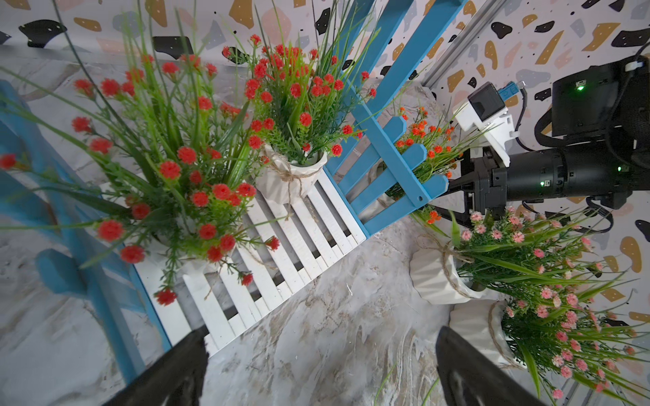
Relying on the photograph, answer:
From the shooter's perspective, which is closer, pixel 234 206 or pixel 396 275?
pixel 234 206

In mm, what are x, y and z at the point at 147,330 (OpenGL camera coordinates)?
(-177, -114, -230)

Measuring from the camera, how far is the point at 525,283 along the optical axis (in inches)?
10.10

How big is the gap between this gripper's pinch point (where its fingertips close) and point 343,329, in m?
0.236

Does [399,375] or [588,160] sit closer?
[588,160]

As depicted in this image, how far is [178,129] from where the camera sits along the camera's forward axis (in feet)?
0.454

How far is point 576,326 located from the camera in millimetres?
256

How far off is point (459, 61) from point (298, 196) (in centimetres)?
61.7

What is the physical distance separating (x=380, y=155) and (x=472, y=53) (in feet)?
1.803

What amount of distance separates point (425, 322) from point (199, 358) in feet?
1.198

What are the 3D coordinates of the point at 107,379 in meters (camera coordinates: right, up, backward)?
(-0.196, -0.145, -0.208)

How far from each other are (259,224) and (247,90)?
167 mm

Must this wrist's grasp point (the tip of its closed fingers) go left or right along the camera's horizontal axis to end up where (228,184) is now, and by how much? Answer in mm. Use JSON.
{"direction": "left", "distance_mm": 71}

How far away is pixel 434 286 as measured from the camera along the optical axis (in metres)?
0.345

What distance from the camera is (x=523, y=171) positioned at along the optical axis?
26.4 cm

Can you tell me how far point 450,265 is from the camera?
0.321 meters

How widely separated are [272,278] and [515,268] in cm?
28.3

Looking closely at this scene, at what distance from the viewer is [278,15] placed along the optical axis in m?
0.394

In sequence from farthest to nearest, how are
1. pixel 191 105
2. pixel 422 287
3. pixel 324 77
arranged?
pixel 422 287
pixel 324 77
pixel 191 105

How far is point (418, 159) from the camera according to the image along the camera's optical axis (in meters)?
0.247

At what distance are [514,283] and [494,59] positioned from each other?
55.0cm

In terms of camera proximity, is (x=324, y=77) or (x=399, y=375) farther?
(x=399, y=375)

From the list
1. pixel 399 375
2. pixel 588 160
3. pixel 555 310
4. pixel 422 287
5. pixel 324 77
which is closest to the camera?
pixel 324 77

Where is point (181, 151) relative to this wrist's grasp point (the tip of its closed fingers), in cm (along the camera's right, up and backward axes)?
(-8.1, 8.3, -3.7)

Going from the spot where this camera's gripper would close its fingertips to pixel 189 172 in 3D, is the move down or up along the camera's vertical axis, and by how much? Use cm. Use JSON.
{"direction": "up", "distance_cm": 7.3}

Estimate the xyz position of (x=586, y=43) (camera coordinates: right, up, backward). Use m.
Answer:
(0.510, 0.303, -0.439)

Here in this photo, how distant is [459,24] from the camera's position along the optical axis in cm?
56.8
